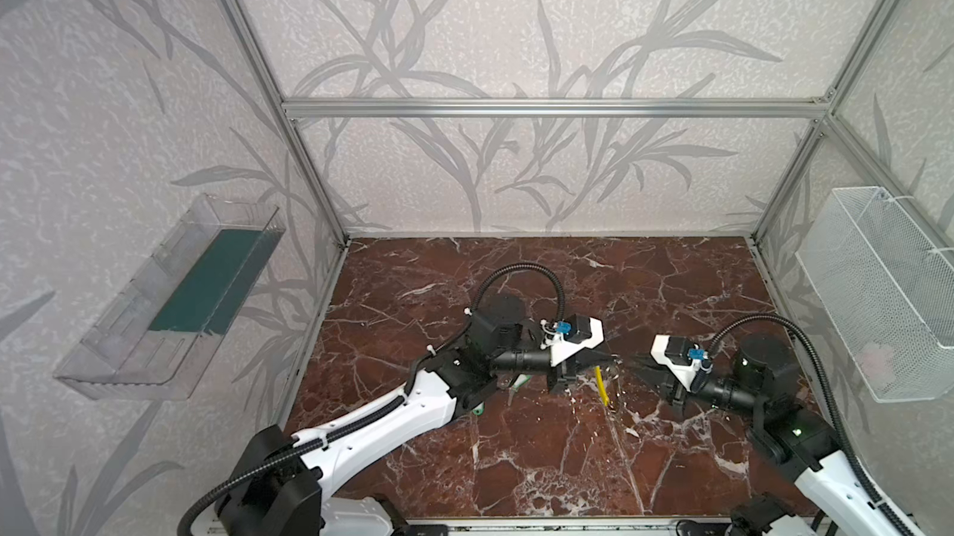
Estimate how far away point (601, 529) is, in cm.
78.8
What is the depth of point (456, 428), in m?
0.895
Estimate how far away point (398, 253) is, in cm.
119.8
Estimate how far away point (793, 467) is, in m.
0.531
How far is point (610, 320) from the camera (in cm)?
106.6
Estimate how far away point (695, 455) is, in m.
0.860
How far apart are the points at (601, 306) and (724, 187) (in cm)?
47.2
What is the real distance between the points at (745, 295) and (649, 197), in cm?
35.3
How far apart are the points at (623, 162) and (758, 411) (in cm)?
71.5
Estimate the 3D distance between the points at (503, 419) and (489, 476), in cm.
11.1
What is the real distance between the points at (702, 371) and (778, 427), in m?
0.108
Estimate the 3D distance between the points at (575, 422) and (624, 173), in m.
0.630
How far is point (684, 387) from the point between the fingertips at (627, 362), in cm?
10.2
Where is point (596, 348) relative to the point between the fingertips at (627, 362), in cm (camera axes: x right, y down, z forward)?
-6.5, -3.9, -10.4
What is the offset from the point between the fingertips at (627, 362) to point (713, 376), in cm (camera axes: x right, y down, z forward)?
10.5, 0.5, -7.6
